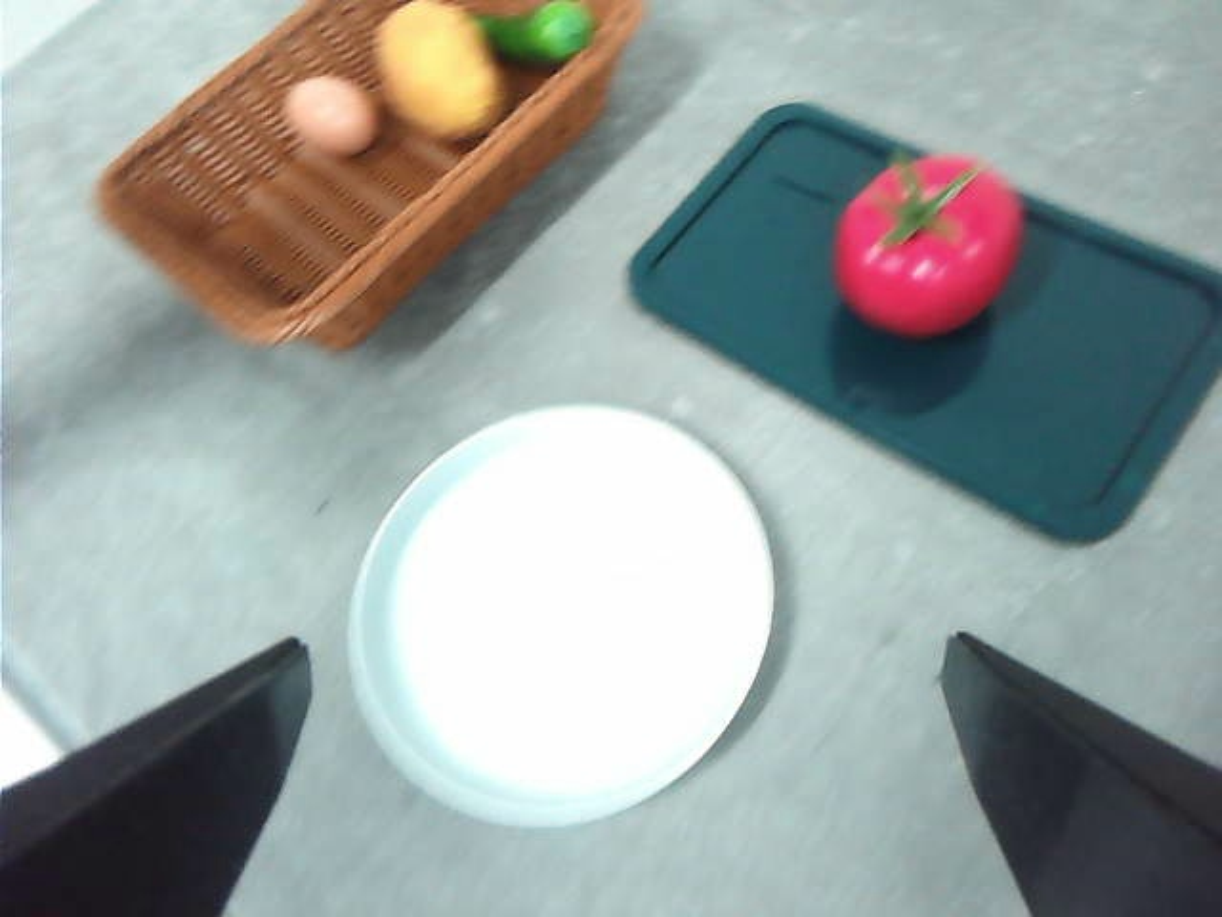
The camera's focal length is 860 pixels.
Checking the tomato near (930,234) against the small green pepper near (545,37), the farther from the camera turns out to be the small green pepper.
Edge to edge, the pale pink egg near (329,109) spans 5 centimetres.
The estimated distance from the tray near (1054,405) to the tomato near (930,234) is 10 centimetres.
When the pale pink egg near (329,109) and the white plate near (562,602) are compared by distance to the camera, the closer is the white plate.
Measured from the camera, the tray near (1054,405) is 39 centimetres away.
